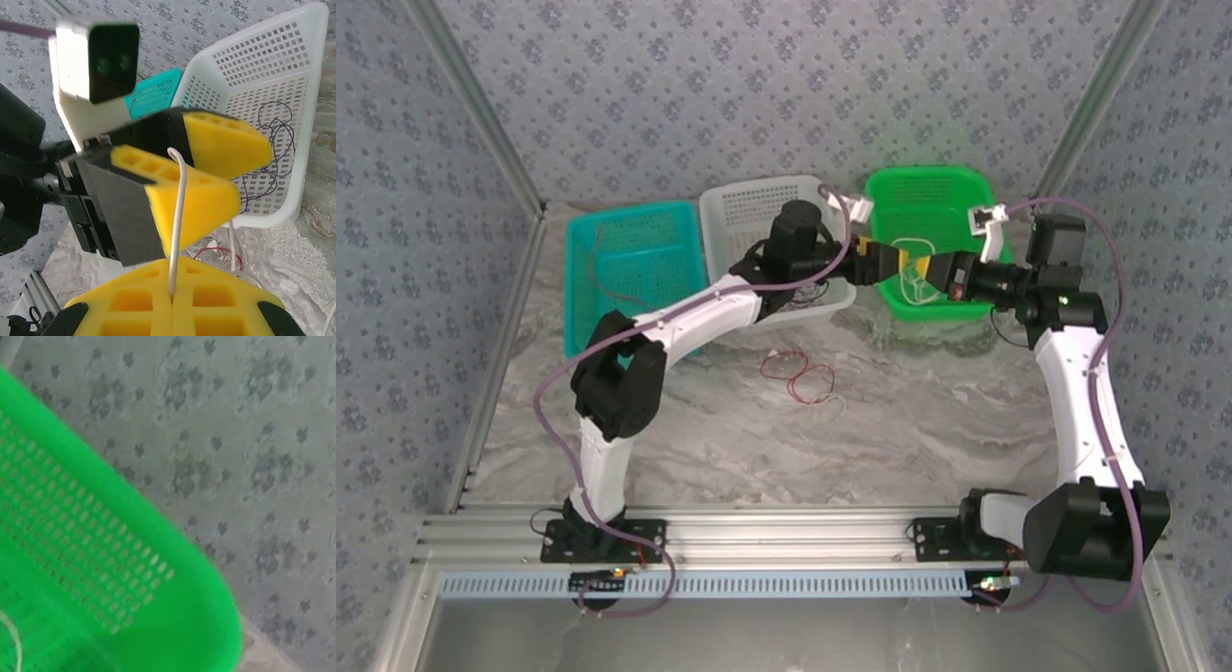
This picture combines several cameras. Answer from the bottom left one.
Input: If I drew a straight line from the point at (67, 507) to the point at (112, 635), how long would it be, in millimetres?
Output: 93 mm.
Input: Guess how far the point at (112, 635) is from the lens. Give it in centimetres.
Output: 41.7 cm.
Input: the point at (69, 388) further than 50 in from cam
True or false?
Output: False.
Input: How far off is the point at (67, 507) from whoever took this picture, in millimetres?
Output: 413 mm.
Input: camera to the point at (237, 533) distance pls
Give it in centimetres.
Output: 59.3 cm.
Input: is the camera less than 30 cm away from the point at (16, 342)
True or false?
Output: False.
